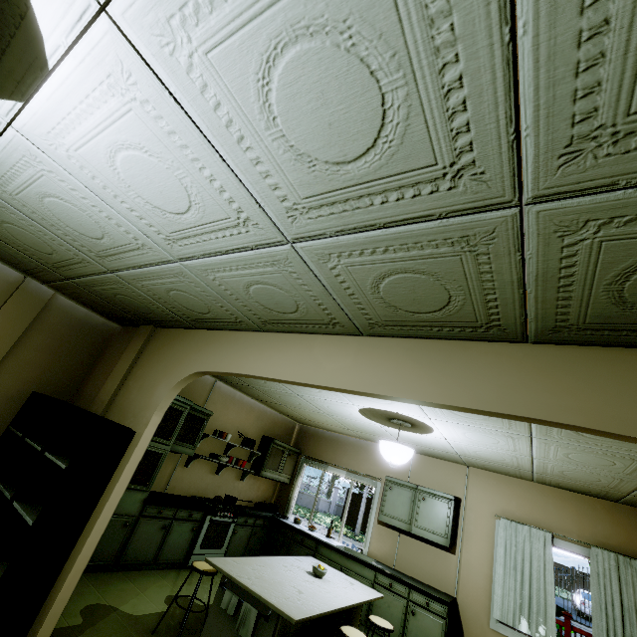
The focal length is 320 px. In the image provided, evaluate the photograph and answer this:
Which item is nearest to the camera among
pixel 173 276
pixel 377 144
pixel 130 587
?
pixel 377 144

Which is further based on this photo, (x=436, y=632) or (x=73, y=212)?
(x=436, y=632)

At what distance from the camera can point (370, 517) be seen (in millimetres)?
6121

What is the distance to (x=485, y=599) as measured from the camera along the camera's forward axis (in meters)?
4.79

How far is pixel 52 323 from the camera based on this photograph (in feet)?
12.9

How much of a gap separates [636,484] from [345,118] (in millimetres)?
4901

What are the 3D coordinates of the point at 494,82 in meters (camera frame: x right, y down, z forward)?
(0.44, -0.59, 0.80)

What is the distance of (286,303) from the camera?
2244 millimetres

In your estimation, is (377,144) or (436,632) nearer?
(377,144)

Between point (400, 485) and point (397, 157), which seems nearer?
point (397, 157)

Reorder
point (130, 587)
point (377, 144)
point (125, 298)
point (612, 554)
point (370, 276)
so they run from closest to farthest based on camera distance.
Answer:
point (377, 144) → point (370, 276) → point (125, 298) → point (130, 587) → point (612, 554)

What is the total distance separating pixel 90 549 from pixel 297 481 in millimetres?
5103

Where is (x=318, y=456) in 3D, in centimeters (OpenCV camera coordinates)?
(1, 315, 729)

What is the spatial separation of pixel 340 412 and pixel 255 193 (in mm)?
4237

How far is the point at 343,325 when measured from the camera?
2281 millimetres

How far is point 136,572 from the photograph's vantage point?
4262 millimetres

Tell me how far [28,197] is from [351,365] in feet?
7.84

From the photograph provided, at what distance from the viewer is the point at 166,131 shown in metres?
1.25

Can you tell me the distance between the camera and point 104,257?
252cm

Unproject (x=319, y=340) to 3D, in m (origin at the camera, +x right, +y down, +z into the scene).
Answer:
(0.01, 0.18, 2.53)

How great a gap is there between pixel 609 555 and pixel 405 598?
114 inches

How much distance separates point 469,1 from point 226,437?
6.27m

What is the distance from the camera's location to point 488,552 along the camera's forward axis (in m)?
5.05
